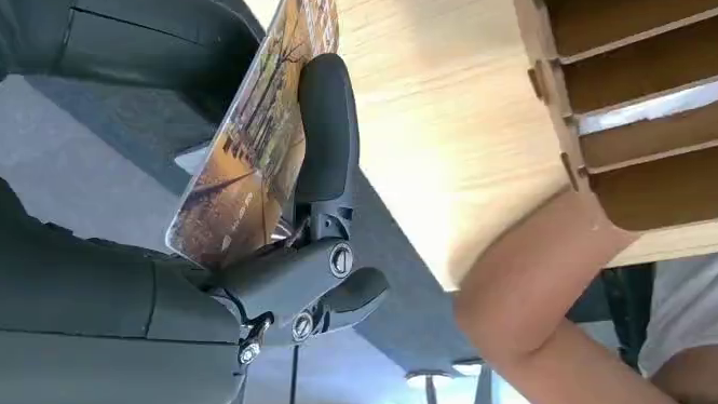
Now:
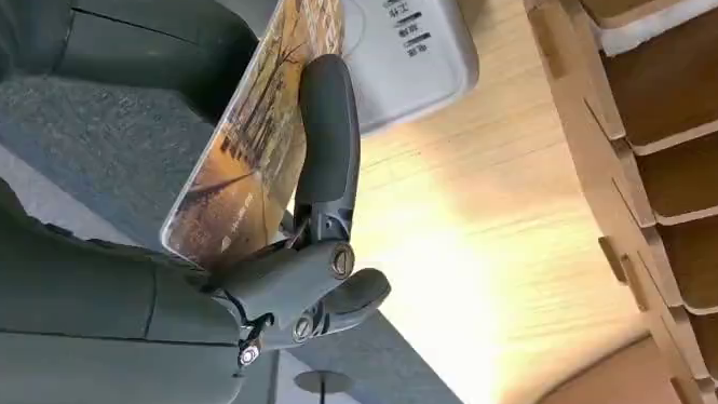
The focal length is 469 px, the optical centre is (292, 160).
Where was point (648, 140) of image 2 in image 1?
out of view
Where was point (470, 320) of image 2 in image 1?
[427, 169]
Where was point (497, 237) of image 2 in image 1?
[452, 84]
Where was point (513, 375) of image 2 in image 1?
[461, 227]
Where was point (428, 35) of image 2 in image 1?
out of view
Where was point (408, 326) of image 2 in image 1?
[376, 175]
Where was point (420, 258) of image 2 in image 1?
[388, 104]
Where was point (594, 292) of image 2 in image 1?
[530, 142]
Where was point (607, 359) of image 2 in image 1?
[538, 211]
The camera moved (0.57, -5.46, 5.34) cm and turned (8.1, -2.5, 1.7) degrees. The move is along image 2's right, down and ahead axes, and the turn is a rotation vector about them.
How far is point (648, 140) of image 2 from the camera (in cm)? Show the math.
Same point in image 1: out of view, so can't triangulate
Depth by eye: about 10.8 cm
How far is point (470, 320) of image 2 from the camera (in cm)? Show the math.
Same point in image 1: (427, 169)
Lens distortion: small
Without the rotation = (427, 169) rotated by (-8.1, 2.5, -1.7) degrees = (453, 232)
Disparity in y = 232 - 320 = -88 px
Pixels from centre = 232 - 160 = 72 px
Depth = (focal length * move down - pixels from centre * move ahead) / disparity = (469 * (-5.46) - 72 * 5.34) / (-88) = (-2560.74 - 384.48) / (-88) = -2945.22 / (-88) = 33.5 cm
